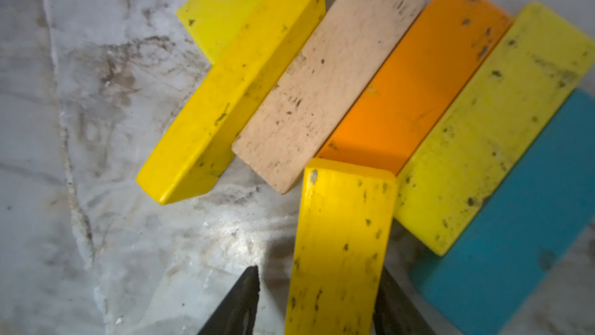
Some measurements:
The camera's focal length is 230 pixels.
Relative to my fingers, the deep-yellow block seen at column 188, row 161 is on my left.
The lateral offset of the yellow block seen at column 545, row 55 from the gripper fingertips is 8.0 cm right.
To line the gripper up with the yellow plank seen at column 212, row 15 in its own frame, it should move 4.4 cm left and 9.3 cm up.
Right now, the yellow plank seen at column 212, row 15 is 11.1 cm from the gripper tips.
